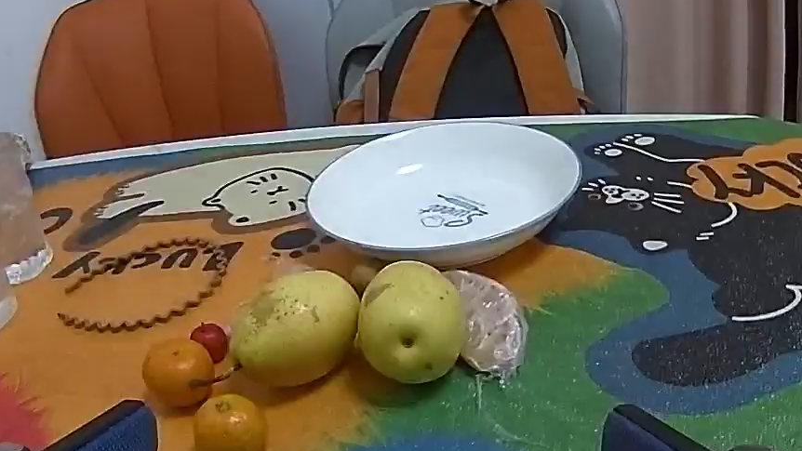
For the red cherry-like fruit at x=208, y=334 to come early in a sideways sweep across the picture, which side should the sweep start on, right or left?
Answer: Left.
If something were placed exactly halfway between the red cherry-like fruit at x=208, y=334 and the yellow apple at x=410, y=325, would it appear to the right of the red cherry-like fruit at x=208, y=334?
Answer: Yes.
